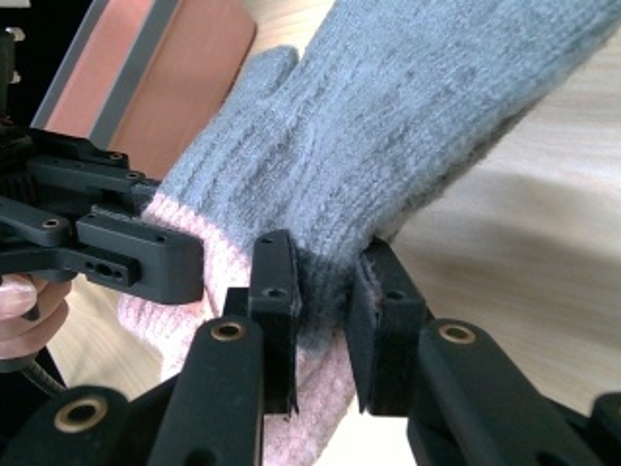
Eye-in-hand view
[request] Of the glove at 389,125 and the spot at 559,253, which lies nearer to the camera?
[reply] glove at 389,125
[request] Quick check: how far is the glove at 389,125 from the spot at 132,373 in m? Just the number.
[reply] 0.288
[request] So how far away from us is the spot at 429,57 in this picture in m? Just the number.
[reply] 0.090
[request] Do you think the spot at 577,369 or the spot at 414,321 is closer to the camera?
[reply] spot at 414,321
[request] Looking at this photo, what's the depth of the spot at 132,373 in m? Just the number.
[reply] 0.302
[request] How far apart, point to point, are the spot at 429,342 and the spot at 103,200 in m? Just the number.
[reply] 0.149
[request] What's the camera depth reading for the spot at 429,342 in m? Just the number.
[reply] 0.066
